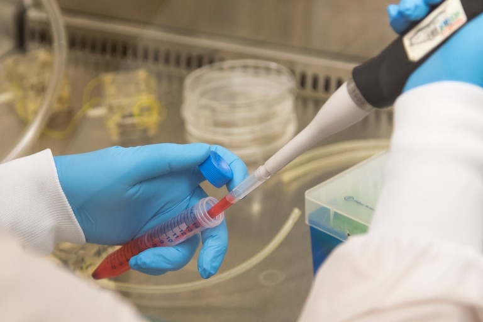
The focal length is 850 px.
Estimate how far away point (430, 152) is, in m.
0.428
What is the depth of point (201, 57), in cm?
85.0
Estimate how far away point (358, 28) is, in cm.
75.2
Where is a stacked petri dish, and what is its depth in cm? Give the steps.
Location: (240, 106)
Endpoints: (183, 100), (295, 115)
Span in the image = √((295 - 183)² + (115 - 100)²) = 113 px
Actual span ≈ 10.0 cm
Depth = focal length · actual span / span in the image = 850 · 10.0 / 113 = 75.2 cm
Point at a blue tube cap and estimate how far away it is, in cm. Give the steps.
Location: (216, 170)
Endpoints: (208, 156), (226, 183)
Span in the image = √((226 - 208)² + (183 - 156)²) = 32 px
Actual span ≈ 2.1 cm
Depth = focal length · actual span / span in the image = 850 · 2.1 / 32 = 55.8 cm
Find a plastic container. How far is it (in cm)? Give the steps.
Location: (343, 205)
Endpoints: (314, 271), (383, 151)
Span in the image = √((383 - 314)² + (271 - 151)²) = 138 px
Actual span ≈ 9.0 cm
Depth = focal length · actual span / span in the image = 850 · 9.0 / 138 = 55.4 cm
